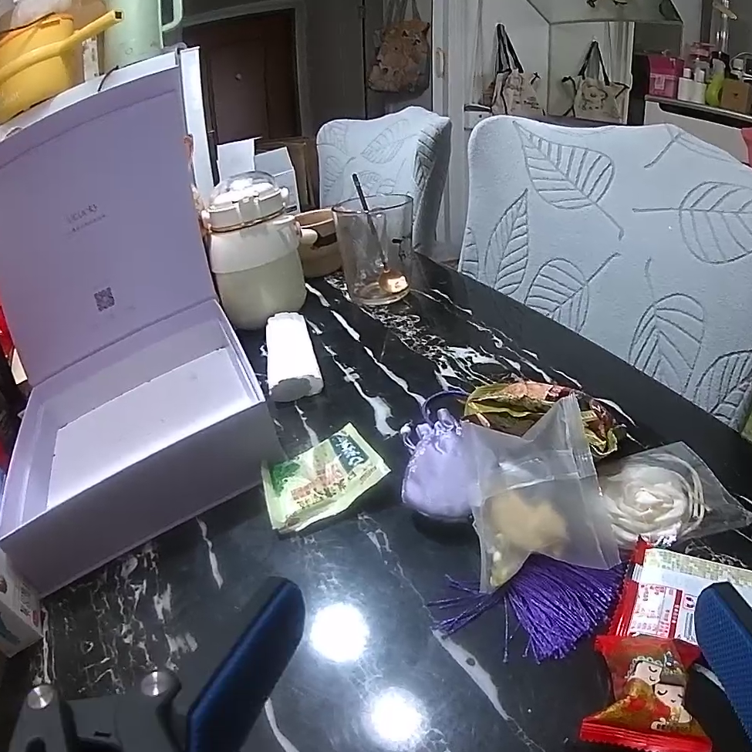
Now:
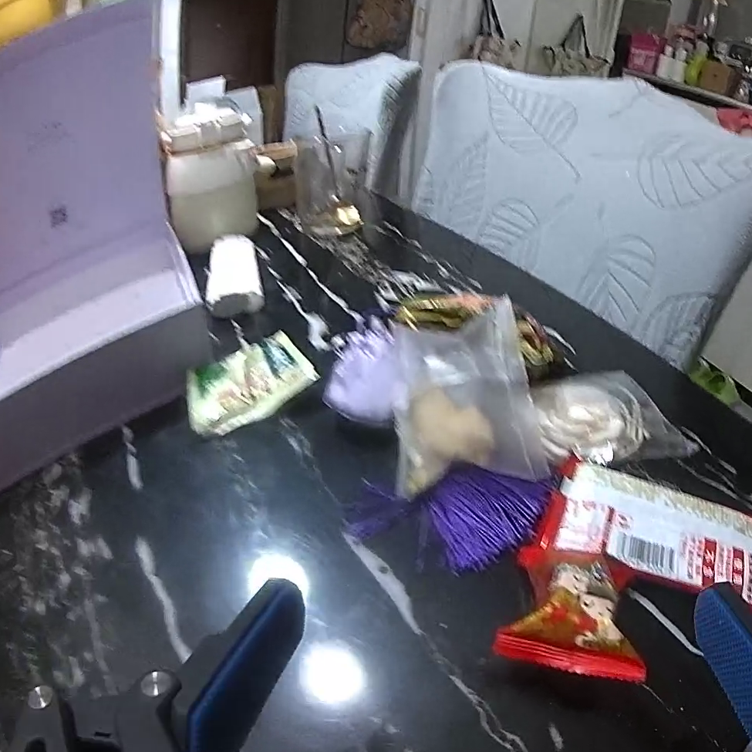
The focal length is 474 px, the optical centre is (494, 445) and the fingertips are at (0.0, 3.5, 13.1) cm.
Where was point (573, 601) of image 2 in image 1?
[649, 691]
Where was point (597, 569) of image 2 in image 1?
[668, 657]
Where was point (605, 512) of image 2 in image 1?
[673, 595]
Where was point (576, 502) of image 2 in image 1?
[646, 587]
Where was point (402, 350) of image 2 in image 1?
[473, 448]
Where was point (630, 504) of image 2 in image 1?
[696, 584]
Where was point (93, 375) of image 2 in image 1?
[165, 471]
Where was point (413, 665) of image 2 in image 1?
[503, 747]
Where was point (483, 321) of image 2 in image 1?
[552, 418]
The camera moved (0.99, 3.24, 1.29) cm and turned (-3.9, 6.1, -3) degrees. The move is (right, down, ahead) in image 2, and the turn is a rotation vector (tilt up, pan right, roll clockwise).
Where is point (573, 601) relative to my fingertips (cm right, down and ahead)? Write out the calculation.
In image 1: (649, 691)
Lens distortion: too large to triangulate
Depth by eye ≈ 15.6 cm
Right of the camera ≈ 2.7 cm
Down from the camera ≈ 5.4 cm
From the fingertips = (right, down, depth) - fingertips = (2.7, 5.4, 15.6) - (0.0, 3.5, 13.1) = (2.7, 1.9, 2.5) cm
If I closed now, would that point be between the fingertips? no
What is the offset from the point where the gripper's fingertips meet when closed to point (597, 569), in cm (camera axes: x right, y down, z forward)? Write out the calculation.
In image 1: (668, 657)
Lens distortion: too large to triangulate
Depth by eye ≈ 17.3 cm
Right of the camera ≈ 3.9 cm
Down from the camera ≈ 4.7 cm
From the fingertips = (right, down, depth) - fingertips = (3.9, 4.7, 17.3) - (0.0, 3.5, 13.1) = (3.9, 1.2, 4.2) cm
If I closed now, would that point be between the fingertips? no
